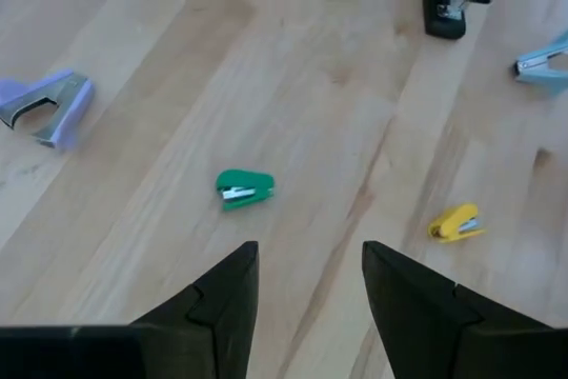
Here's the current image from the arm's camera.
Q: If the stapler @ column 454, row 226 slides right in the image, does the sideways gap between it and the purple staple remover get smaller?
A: no
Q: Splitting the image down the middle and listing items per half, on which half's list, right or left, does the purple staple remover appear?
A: left
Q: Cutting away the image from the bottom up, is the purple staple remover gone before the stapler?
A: no
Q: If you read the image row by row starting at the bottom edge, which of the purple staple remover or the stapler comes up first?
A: the stapler
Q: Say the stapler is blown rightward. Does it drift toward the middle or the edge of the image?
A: the edge
